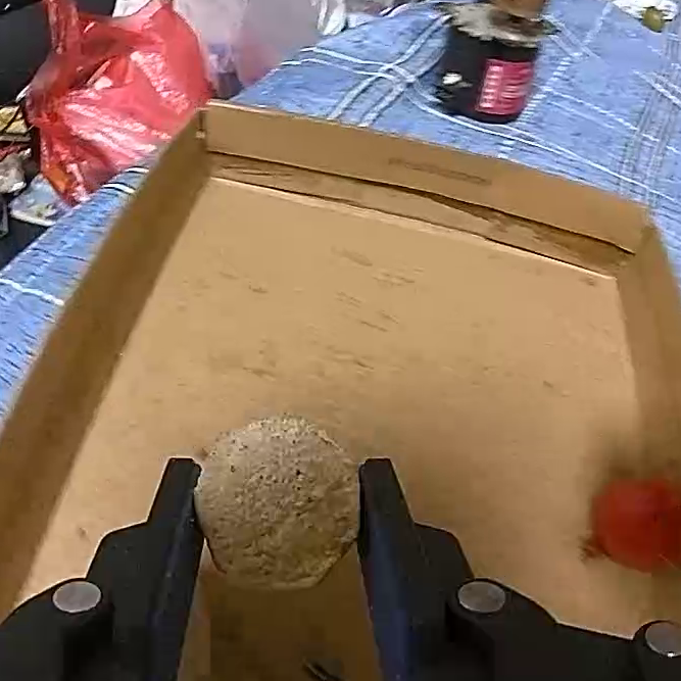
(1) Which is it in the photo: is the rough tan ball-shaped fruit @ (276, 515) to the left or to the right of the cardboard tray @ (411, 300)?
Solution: Left.
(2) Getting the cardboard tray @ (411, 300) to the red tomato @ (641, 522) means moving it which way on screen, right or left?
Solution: Right.
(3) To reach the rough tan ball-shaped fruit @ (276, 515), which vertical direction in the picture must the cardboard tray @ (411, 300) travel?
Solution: Down.
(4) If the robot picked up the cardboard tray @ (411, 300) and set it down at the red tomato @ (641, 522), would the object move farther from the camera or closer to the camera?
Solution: Closer.
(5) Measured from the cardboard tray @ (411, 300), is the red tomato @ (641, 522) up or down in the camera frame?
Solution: Down.
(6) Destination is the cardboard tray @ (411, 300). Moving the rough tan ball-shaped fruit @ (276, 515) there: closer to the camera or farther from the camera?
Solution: Farther.
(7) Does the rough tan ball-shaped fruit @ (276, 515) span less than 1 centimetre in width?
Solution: No.
